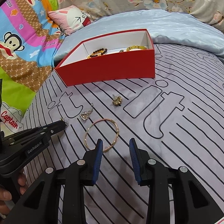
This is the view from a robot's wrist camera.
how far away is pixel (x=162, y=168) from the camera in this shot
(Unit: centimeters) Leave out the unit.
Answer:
6.4
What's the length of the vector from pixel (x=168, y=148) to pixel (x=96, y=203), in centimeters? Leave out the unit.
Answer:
12.8
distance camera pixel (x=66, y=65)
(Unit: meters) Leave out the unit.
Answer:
0.210
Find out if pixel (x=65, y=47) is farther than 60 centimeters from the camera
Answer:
No.
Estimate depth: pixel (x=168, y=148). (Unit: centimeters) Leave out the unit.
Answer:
12.6
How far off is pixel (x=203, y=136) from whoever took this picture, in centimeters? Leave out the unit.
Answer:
11.3
